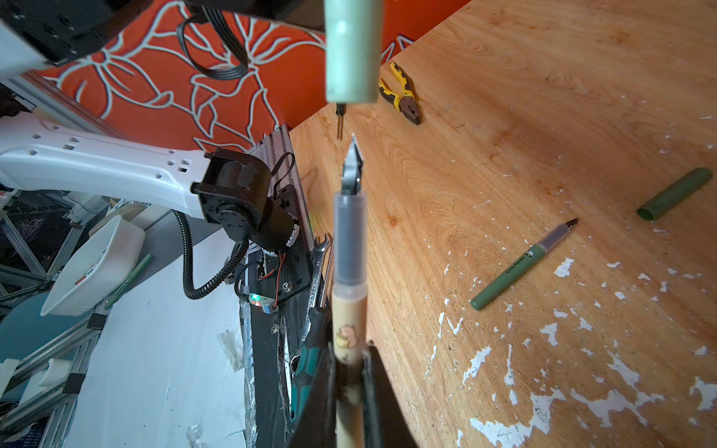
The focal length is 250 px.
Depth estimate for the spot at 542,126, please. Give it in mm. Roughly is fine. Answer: I'd estimate 304 millimeters.
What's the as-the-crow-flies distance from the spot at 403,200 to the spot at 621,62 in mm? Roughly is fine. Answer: approx 295 millimeters
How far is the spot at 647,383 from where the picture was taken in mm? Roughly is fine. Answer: Roughly 174 millimeters from the viewpoint.
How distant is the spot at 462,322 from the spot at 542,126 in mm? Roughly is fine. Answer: About 242 millimeters apart.
